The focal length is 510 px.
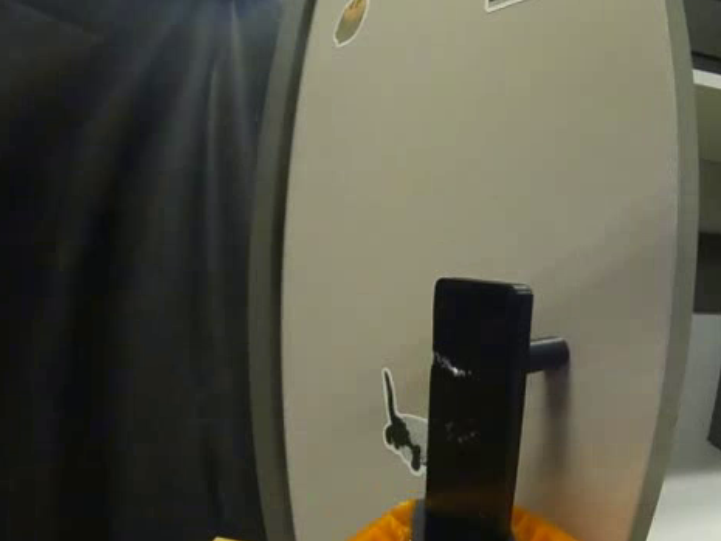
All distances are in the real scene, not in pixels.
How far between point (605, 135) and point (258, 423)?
0.28m

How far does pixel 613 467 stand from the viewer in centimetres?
11.6

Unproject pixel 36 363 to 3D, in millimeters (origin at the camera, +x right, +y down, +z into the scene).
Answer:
(-475, 140, 594)

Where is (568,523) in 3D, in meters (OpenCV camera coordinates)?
(0.061, 0.090, 0.125)

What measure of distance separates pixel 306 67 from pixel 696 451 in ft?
2.19

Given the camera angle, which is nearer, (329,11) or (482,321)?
(482,321)

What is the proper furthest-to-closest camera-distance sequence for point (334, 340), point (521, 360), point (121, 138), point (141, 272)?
point (141, 272), point (121, 138), point (334, 340), point (521, 360)

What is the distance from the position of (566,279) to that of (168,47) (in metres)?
0.97

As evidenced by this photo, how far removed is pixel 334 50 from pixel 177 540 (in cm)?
106.8

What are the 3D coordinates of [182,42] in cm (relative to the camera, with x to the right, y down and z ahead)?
(-38.5, -52.0, 87.2)

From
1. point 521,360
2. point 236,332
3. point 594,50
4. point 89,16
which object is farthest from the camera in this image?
point 236,332

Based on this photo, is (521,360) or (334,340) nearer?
(521,360)

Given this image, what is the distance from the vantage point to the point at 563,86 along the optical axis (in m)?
0.13

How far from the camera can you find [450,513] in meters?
0.11

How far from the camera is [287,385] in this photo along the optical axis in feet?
0.97

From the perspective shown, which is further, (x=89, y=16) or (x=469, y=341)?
(x=89, y=16)

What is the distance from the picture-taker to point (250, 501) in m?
0.99

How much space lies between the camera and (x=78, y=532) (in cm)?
62.0

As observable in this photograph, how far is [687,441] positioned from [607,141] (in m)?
0.65

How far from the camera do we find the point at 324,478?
0.27 m

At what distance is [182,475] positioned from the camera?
0.93m

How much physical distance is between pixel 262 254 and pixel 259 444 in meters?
0.14

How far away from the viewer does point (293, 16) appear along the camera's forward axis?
299 millimetres
